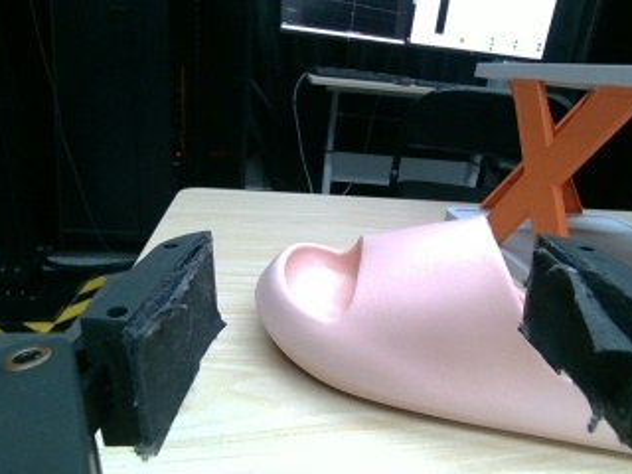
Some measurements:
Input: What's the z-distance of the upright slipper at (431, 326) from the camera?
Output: around 200 millimeters
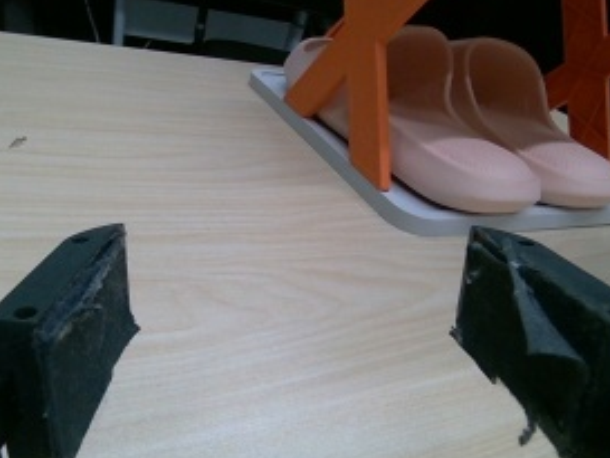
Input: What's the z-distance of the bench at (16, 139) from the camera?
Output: around 259 millimeters
